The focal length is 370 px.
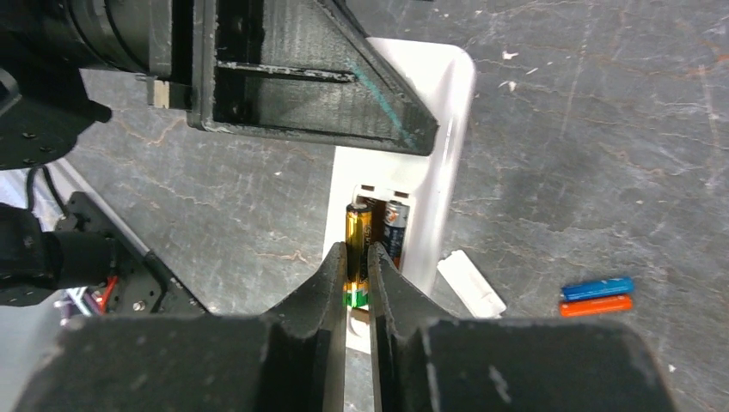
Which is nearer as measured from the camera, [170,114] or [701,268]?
[701,268]

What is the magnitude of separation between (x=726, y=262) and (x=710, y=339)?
5.0cm

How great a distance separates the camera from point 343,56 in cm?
12.9

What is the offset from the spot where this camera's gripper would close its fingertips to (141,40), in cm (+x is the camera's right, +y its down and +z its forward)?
(-9.0, -8.6, 0.2)

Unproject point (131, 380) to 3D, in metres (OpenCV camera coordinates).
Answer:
(-0.019, 0.015, 0.031)

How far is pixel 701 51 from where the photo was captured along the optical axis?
0.24 m

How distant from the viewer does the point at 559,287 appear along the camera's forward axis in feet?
0.87

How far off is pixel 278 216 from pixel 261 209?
0.82 inches

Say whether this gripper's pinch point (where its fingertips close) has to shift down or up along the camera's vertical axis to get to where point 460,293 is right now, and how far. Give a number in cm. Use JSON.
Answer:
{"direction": "down", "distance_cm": 5.0}

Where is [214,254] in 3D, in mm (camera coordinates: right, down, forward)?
(-154, 49, 384)

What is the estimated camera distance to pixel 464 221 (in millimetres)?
294

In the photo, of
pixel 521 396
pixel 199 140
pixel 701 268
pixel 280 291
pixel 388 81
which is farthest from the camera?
pixel 199 140

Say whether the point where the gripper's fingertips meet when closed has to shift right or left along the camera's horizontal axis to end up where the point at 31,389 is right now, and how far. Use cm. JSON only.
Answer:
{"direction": "left", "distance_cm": 2.6}

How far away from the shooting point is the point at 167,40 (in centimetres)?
12.8

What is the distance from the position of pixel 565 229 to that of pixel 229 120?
0.24 meters

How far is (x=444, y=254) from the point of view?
297 millimetres

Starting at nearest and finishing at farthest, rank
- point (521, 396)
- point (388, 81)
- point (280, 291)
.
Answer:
point (521, 396) < point (388, 81) < point (280, 291)

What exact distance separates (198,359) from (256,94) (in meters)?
0.12

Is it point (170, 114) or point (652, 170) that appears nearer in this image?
point (652, 170)

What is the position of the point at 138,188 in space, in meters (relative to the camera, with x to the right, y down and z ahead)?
(-0.264, -0.022, 0.435)

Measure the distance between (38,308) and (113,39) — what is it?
1.649 ft

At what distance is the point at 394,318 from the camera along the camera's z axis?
0.247ft

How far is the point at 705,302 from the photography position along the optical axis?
235 millimetres

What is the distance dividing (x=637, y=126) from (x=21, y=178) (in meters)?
0.72

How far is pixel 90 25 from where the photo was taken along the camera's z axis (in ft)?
0.51

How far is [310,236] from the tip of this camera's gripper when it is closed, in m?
0.20

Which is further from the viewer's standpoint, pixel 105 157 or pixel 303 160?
pixel 105 157
